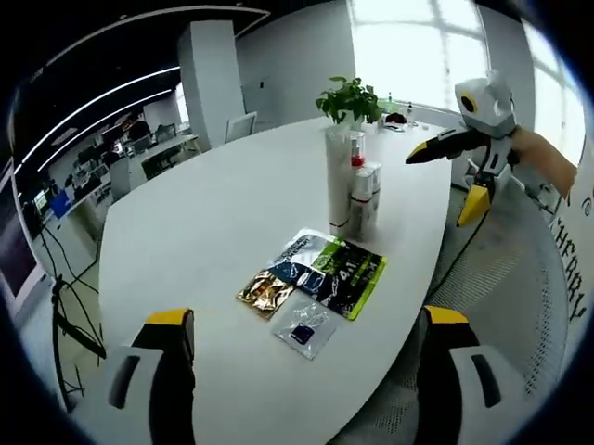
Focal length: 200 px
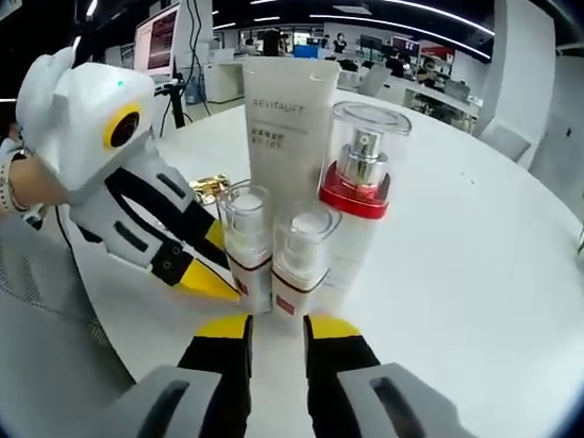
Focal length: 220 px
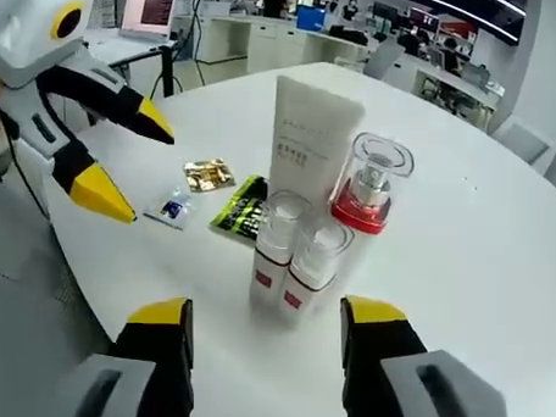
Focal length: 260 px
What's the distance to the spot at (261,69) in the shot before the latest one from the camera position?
10.1 cm

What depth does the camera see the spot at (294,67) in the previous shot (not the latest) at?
9.2 cm

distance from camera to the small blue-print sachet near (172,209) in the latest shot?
30.2 cm

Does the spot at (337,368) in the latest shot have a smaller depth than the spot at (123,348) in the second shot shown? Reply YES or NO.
NO

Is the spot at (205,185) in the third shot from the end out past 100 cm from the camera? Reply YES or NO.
NO

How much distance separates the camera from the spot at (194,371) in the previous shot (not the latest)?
5.4 cm

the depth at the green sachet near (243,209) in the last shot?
31.8 cm

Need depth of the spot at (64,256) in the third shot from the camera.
22.6 cm

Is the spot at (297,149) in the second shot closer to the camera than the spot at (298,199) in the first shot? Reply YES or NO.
YES

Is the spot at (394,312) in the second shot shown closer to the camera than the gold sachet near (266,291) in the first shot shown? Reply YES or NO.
YES

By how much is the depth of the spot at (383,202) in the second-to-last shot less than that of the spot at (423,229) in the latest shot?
23.1 cm

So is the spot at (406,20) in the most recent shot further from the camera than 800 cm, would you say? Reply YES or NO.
NO

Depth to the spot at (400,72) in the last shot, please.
180.6 cm

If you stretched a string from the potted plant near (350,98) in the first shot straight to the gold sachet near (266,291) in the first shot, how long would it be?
102.5 cm

